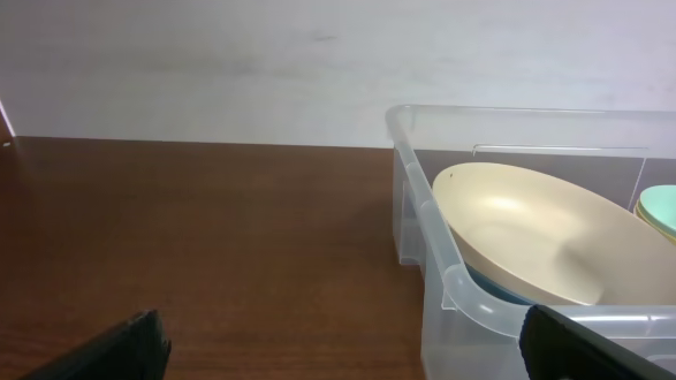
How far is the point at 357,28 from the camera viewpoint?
1.787ft

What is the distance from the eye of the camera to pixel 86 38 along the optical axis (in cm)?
57.0

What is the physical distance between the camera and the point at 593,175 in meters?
0.406

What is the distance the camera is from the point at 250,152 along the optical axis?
60.3cm

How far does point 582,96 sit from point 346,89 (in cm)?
37.1

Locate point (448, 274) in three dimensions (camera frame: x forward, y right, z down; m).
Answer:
(0.168, 0.050, 0.039)

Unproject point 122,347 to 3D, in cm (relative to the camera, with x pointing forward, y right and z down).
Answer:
(7.8, -4.5, 3.3)

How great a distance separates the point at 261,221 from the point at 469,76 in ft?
1.254

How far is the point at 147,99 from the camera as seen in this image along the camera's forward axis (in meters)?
0.607

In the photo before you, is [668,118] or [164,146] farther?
[164,146]

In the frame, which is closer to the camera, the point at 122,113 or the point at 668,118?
the point at 668,118

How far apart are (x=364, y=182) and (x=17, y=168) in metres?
0.492

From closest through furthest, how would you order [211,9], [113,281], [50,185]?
[113,281]
[50,185]
[211,9]

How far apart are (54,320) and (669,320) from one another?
0.402 meters

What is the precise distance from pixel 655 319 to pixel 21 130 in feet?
2.753

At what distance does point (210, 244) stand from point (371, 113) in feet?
1.093

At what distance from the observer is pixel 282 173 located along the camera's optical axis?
54.0cm

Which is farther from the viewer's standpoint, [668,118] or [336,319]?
[668,118]

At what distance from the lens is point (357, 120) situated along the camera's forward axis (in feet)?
1.999

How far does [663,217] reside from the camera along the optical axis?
37.0cm

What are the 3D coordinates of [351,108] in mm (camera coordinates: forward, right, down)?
(601, 23, -130)

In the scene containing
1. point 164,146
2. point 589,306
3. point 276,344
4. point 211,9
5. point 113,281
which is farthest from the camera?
point 164,146

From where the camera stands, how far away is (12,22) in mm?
567
